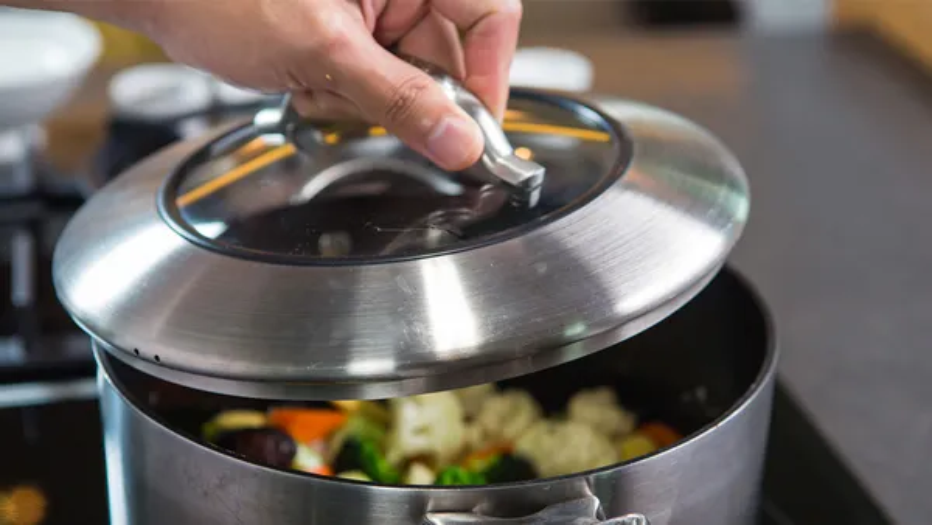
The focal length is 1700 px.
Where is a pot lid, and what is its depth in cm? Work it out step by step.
Pixel: (399, 249)
Opposite edges: (59, 286), (744, 212)
Apparent span = √((744 - 59)² + (286 - 212)²) = 689 px
Actual span ≈ 23.2 cm
Distance = focal length × actual span / apparent span = 1700 × 23.2 / 689 = 57.2 cm
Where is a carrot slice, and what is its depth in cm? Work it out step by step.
Pixel: (306, 423)
Opposite edges: (269, 420), (345, 421)
Apparent span = √((345 - 269)² + (421 - 420)²) = 76 px
Actual span ≈ 3.1 cm
Distance = focal length × actual span / apparent span = 1700 × 3.1 / 76 = 69.3 cm
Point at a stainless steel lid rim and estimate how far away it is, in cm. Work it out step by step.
Pixel: (418, 291)
Opposite edges: (73, 314), (740, 230)
Apparent span = √((740 - 73)² + (314 - 230)²) = 672 px
Actual span ≈ 21.9 cm
Distance = focal length × actual span / apparent span = 1700 × 21.9 / 672 = 55.4 cm
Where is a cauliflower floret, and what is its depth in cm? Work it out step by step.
Pixel: (564, 448)
Opposite edges: (516, 443), (617, 452)
Apparent span = √((617 - 516)² + (452 - 443)²) = 101 px
Actual span ≈ 3.9 cm
Distance = focal length × actual span / apparent span = 1700 × 3.9 / 101 = 65.6 cm
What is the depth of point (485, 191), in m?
0.601
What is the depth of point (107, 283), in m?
0.576
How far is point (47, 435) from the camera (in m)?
0.758
